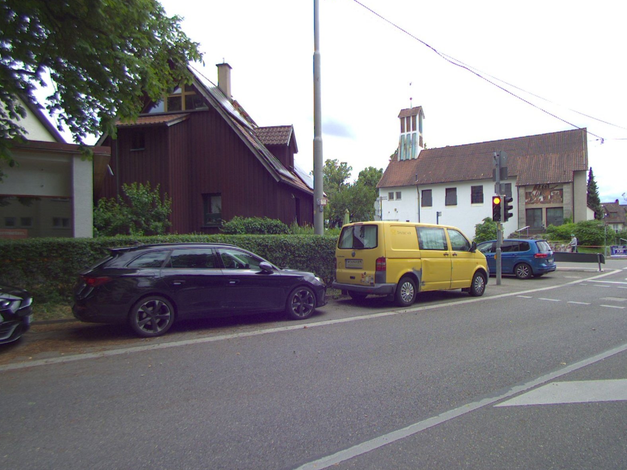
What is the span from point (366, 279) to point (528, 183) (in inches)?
1684

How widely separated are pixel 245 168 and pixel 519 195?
126ft

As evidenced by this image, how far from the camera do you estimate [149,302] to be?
6471 millimetres

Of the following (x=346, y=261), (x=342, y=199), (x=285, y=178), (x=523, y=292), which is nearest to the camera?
(x=346, y=261)

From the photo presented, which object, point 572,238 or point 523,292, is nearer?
point 523,292

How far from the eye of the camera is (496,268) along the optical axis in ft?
53.9

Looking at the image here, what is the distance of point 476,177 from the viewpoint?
48.7 meters

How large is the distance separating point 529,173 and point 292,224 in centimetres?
3776

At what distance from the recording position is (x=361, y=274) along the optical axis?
9010 millimetres

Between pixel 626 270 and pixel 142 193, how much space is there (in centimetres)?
1976

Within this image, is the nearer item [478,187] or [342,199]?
[342,199]

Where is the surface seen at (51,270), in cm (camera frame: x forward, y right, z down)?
(818, -536, 70)

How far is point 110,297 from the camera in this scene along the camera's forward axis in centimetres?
588

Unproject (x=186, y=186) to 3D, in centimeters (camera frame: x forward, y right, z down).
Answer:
(1681, -537, -198)

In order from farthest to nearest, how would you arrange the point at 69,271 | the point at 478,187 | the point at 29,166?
the point at 478,187 → the point at 29,166 → the point at 69,271

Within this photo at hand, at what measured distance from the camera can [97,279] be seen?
19.4 feet

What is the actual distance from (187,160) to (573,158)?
4397cm

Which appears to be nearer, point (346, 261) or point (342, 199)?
point (346, 261)

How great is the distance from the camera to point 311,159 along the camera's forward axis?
510 inches

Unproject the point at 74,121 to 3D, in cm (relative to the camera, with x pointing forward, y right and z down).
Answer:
(782, -466, -212)

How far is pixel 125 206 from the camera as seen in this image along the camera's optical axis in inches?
578

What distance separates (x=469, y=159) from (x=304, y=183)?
37.7 meters

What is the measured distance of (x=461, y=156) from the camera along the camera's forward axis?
52514 millimetres
